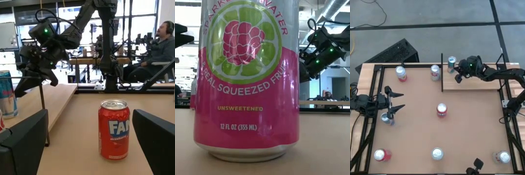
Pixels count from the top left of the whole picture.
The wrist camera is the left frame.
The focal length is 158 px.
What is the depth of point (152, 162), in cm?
8.4
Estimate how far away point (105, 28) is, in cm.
64.7
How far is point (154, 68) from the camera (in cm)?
202.2
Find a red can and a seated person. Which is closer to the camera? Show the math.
Red can: at (114, 129), depth ≈ 30.9 cm
Seated person: at (162, 48), depth ≈ 194.2 cm
Depths: 30.9 < 194.2
Closer to the camera: red can
